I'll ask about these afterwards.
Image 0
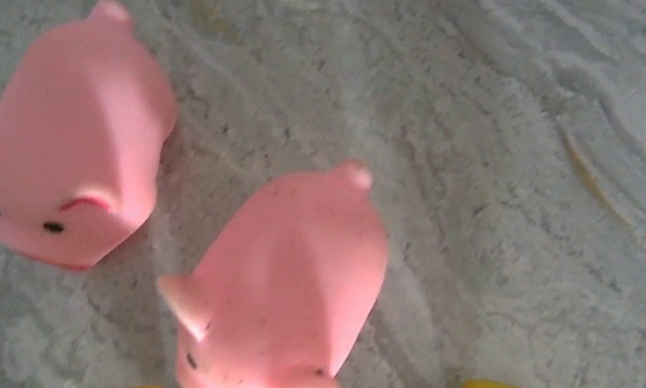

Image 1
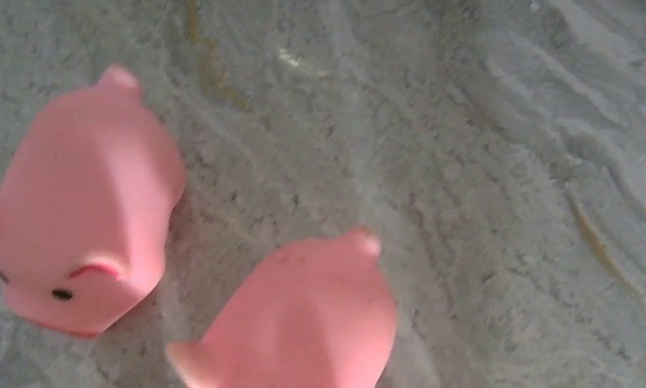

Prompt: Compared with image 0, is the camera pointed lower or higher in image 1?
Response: Higher

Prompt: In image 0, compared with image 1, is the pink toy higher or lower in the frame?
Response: Higher

